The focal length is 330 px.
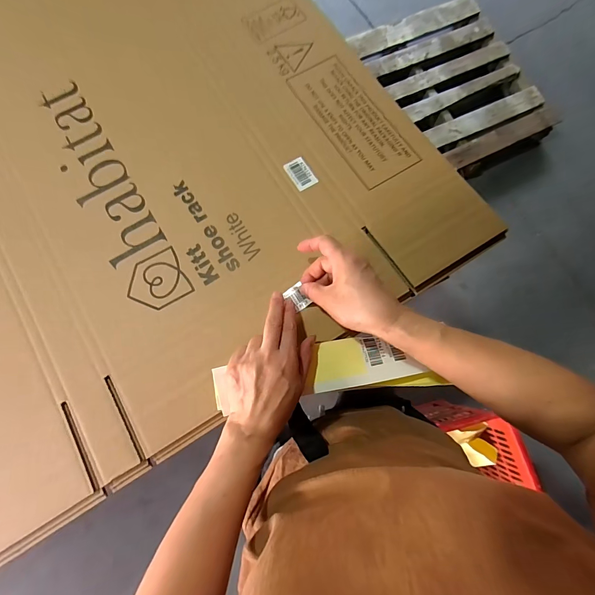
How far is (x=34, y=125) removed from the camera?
18.45 inches

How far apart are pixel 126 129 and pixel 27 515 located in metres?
0.48

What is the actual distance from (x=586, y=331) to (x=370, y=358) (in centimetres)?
129.9

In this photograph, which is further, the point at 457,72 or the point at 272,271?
the point at 457,72

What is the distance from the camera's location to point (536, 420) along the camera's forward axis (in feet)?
0.99

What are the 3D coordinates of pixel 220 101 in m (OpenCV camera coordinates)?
(-0.111, -0.282, 0.480)

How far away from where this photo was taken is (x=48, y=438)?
375mm

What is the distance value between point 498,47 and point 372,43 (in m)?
0.50

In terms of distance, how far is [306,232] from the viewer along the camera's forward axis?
441mm

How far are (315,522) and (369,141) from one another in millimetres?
456

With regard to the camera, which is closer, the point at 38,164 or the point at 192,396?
the point at 192,396

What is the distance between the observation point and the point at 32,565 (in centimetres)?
110.6

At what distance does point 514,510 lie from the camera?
0.21 metres

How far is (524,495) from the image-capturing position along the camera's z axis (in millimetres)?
225

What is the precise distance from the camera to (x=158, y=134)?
0.47m

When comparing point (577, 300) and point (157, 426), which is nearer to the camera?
point (157, 426)

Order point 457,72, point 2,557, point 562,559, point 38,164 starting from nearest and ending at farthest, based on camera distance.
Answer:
point 562,559 < point 2,557 < point 38,164 < point 457,72

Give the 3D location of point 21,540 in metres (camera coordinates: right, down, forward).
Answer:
(-0.290, 0.254, 0.350)

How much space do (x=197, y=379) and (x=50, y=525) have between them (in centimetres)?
20.8

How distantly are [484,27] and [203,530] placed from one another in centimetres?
186.4

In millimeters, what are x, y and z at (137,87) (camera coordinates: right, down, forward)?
(-234, -307, 488)

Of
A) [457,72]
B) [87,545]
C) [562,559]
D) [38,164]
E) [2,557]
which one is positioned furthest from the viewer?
[457,72]

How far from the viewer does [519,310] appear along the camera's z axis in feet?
4.36
